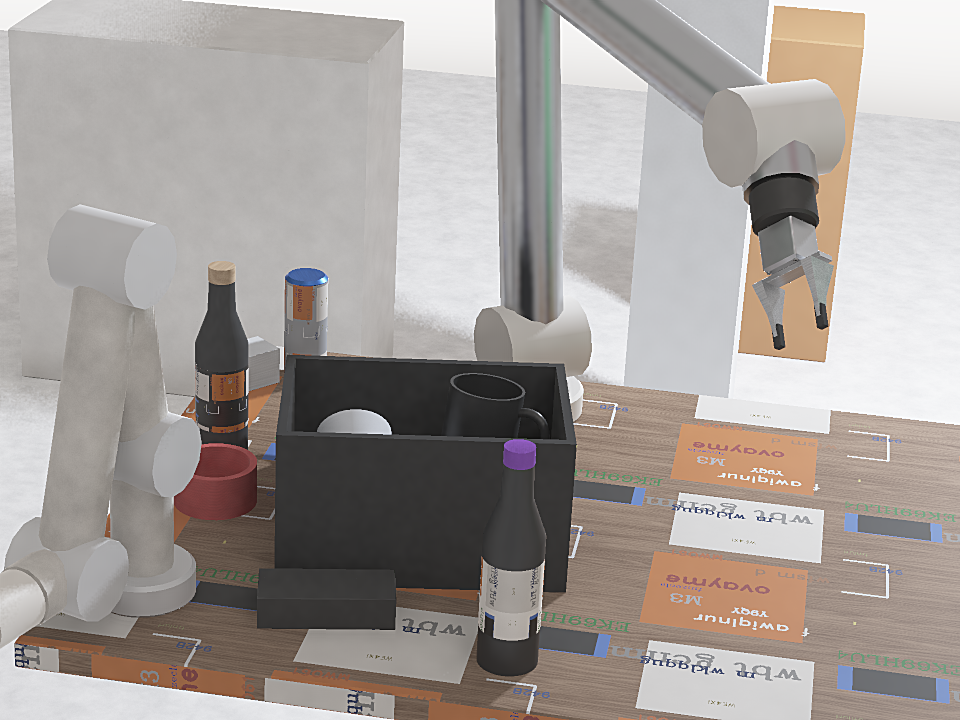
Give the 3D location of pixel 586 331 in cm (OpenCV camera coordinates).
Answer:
(12.7, -3.4, 256.0)

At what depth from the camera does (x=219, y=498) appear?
7.581ft

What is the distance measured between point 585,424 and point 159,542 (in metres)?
0.652

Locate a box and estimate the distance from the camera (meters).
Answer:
[326,599], 2.109 meters

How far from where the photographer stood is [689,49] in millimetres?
2237

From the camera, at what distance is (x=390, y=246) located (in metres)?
4.573

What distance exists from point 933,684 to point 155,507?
2.551 feet

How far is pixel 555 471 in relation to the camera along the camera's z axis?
2156mm

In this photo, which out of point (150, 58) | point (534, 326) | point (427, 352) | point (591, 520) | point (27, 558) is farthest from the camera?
point (427, 352)

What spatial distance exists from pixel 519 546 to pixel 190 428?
349 mm

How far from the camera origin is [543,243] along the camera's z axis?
2.513 m

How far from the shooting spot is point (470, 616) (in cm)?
216.0

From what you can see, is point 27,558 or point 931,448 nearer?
point 27,558

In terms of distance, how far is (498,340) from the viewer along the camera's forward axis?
2544 mm

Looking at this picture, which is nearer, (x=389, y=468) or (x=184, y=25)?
(x=389, y=468)

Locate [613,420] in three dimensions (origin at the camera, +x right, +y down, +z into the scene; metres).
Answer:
(0.162, 0.073, 2.603)

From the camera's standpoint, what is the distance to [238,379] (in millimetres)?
2410

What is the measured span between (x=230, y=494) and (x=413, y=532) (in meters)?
0.244
